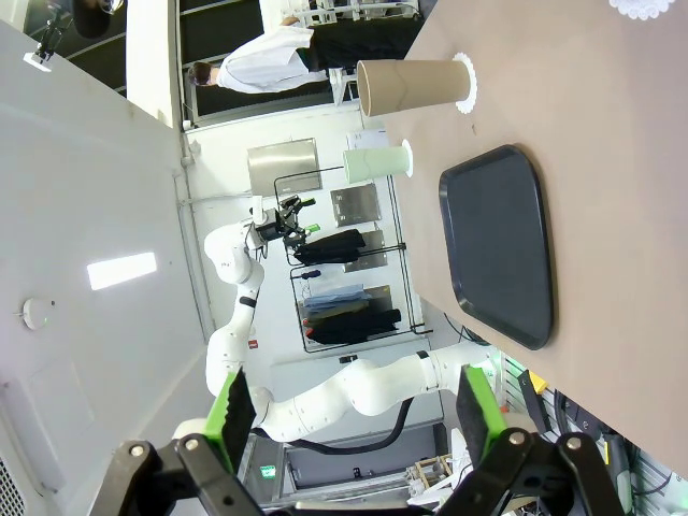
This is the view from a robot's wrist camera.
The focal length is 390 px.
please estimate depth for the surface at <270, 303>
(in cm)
435.4 cm
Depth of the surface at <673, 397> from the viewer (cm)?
22.7 cm
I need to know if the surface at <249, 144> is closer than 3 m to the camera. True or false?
false
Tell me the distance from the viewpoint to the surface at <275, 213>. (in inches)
40.4 in
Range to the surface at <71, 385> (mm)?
1734 mm
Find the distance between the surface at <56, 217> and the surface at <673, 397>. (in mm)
2618 mm
